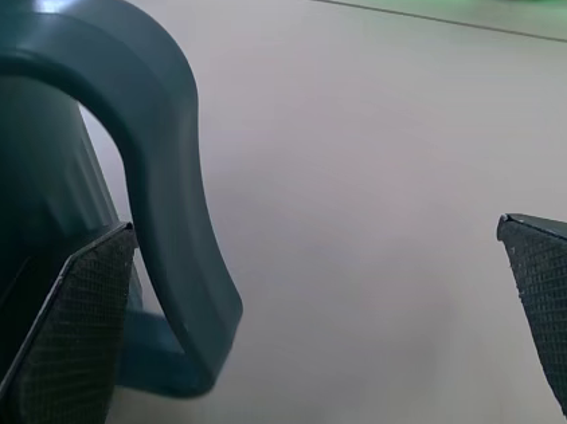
How far away does the spot at (x=110, y=44) sit from the point where this was shot? A rough figure will do.
0.07 m
How far back from the lens is the spot at (x=552, y=53)? A rough figure will do.
0.22 m
Calculate the distance from the spot at (x=11, y=189) to the spot at (x=100, y=22). A rough figure will do.
0.03 m
From the camera, how far is the spot at (x=51, y=214)? A rough figure will do.
0.08 m
How far is the spot at (x=136, y=36) from me, looking through this camera? A rough figure will do.
0.07 m
Can you estimate how far the spot at (x=131, y=149) is from the spot at (x=51, y=214)? A rough figure will do.
0.02 m
